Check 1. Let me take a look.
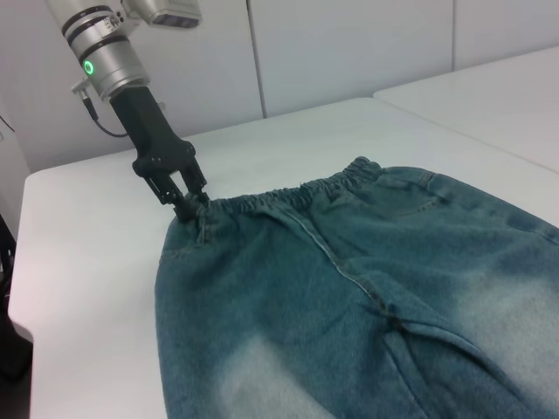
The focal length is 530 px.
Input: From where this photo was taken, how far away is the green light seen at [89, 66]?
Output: 53.7 cm
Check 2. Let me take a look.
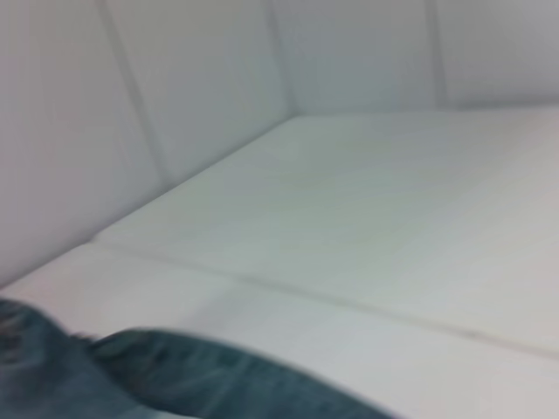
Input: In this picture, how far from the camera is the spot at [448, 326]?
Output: 47.8 cm
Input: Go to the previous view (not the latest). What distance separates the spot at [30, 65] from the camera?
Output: 80.1 cm
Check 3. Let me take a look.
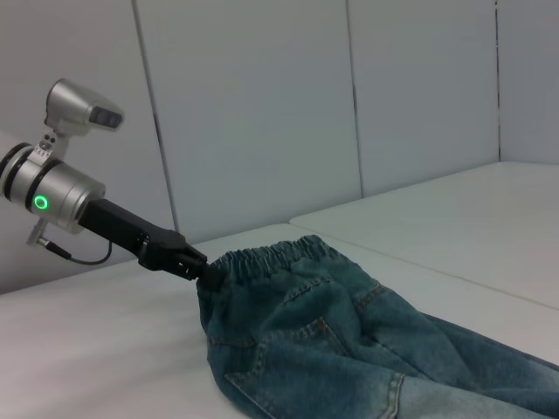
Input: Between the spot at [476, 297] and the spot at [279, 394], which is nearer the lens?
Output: The spot at [279, 394]
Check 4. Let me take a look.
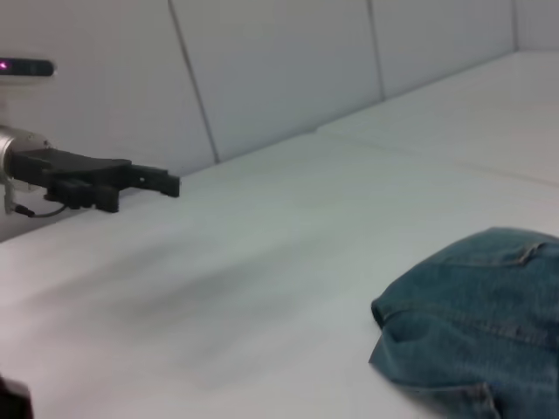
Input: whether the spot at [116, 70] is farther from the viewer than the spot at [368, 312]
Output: Yes
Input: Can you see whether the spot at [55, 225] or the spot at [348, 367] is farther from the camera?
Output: The spot at [55, 225]
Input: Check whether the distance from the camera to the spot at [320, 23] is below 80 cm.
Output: No
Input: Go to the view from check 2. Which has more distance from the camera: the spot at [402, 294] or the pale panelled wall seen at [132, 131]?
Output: The pale panelled wall seen at [132, 131]
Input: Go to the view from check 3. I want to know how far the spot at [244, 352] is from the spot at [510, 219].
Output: 51.8 cm
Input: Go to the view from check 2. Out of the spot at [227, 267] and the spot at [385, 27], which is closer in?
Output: The spot at [227, 267]
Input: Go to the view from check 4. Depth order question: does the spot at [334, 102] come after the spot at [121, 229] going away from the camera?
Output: Yes
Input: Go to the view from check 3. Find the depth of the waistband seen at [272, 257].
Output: 54.6 cm
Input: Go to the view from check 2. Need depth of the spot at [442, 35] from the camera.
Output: 96.9 cm
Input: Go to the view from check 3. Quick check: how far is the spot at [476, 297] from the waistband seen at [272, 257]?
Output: 21.8 cm
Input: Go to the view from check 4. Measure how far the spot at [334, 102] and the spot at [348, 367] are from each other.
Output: 75.7 cm
